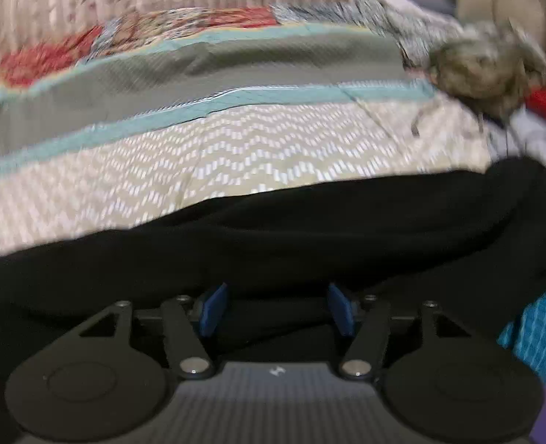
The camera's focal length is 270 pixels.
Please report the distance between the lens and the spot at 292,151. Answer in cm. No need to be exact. 32 centimetres
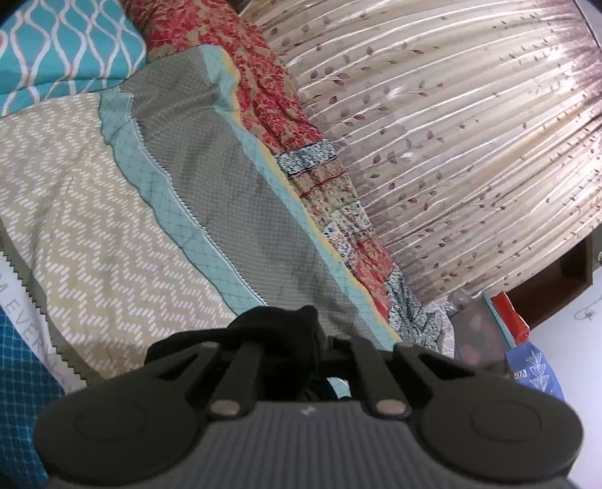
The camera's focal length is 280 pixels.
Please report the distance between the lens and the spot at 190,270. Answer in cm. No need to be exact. 45 centimetres
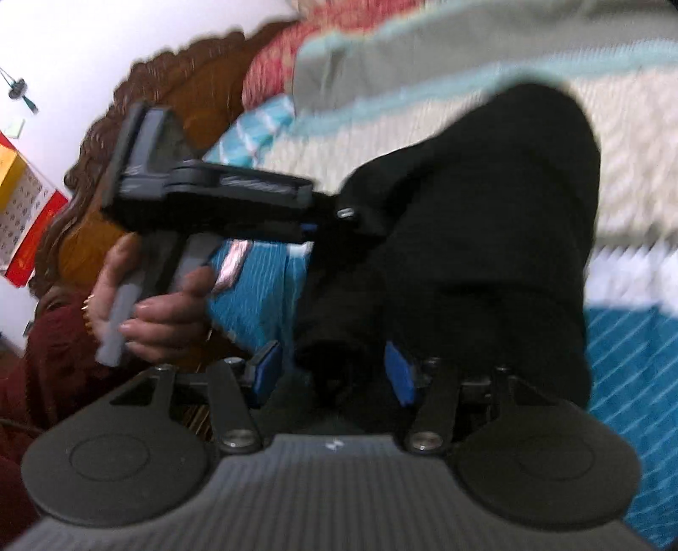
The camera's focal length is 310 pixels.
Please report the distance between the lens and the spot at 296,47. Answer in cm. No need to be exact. 83 centimetres
